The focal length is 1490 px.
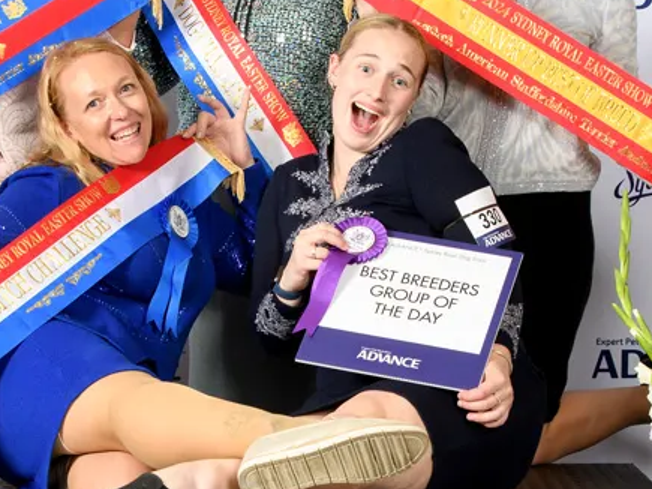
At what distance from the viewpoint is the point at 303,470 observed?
1.95m

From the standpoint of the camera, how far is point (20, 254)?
252 cm

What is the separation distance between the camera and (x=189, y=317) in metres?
2.64

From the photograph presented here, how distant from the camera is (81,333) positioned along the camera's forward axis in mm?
2488

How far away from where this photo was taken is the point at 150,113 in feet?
8.75

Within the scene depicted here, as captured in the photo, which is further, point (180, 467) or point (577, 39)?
point (577, 39)

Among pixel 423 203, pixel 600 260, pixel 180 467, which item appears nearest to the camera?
pixel 180 467

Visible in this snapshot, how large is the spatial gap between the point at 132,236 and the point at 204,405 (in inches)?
19.0

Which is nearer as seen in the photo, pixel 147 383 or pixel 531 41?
pixel 147 383

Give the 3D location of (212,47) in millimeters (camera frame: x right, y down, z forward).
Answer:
(-223, -385, 2904)

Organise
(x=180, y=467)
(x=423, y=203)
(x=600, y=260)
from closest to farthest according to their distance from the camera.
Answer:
(x=180, y=467)
(x=423, y=203)
(x=600, y=260)

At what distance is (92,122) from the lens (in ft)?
8.47

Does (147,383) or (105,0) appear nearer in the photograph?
(147,383)

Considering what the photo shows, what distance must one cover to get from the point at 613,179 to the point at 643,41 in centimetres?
34

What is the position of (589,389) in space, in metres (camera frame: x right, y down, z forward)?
(0.63, 0.35, 3.59)

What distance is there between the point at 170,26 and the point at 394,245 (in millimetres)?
788

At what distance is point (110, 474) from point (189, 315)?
0.44 m

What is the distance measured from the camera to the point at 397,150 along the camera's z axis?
250 centimetres

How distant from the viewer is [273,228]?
258 centimetres

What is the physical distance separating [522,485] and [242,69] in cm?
95

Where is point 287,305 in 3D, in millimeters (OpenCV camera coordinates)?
(-65, 101, 2469)

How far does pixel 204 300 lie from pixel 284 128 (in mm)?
394

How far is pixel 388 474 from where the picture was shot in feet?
6.66
